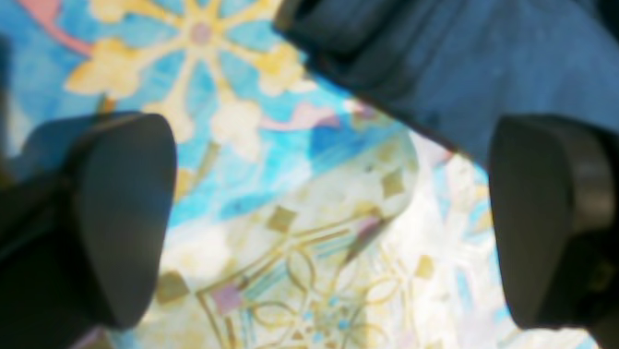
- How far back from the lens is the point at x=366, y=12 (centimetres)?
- 12.9 centimetres
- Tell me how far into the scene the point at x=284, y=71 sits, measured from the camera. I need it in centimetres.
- 13.1 centimetres
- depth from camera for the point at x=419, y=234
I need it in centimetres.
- 15.6 centimetres
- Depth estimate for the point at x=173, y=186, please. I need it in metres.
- 0.126 metres
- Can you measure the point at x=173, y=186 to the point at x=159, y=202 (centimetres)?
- 2.7 centimetres
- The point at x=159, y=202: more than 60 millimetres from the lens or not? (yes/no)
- yes
